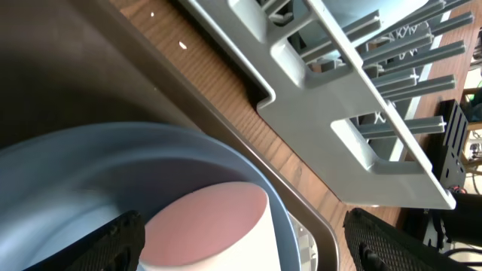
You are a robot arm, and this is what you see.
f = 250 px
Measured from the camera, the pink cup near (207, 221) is 5.3 inches away.
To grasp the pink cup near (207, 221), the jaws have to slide left.
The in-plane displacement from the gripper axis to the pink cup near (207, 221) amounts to 0.7 inches to the left and 1.2 inches down.
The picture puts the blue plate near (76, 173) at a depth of 5.0 inches.
